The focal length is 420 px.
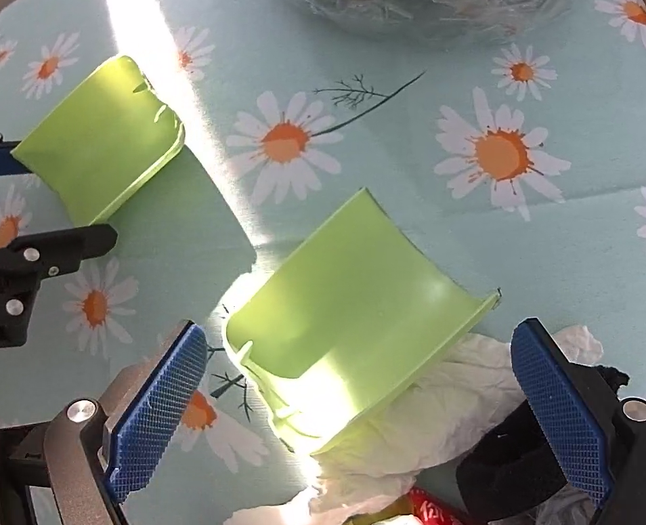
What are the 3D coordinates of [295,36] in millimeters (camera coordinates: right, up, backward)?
(-17, 126, -210)

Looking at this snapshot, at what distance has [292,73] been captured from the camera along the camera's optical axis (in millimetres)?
205

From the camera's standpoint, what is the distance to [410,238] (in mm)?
178

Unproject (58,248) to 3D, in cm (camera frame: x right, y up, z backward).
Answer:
(-11.3, 0.2, -15.3)

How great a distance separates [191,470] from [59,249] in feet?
0.380

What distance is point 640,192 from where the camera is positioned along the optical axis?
0.161 m

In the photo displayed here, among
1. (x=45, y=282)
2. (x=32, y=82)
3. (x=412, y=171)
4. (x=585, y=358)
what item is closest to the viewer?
(x=585, y=358)

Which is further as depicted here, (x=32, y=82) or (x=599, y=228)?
(x=32, y=82)

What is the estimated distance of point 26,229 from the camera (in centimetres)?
21.9

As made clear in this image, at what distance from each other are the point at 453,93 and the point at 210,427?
0.198 m

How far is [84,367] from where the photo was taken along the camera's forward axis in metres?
0.193

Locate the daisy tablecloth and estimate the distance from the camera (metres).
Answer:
(592,202), 0.165 metres

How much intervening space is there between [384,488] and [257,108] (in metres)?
0.186

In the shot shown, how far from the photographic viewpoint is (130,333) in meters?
0.192

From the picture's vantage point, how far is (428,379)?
0.154 m

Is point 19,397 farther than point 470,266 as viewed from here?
Yes

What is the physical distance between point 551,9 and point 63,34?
0.349m

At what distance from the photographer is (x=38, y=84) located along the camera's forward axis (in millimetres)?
247
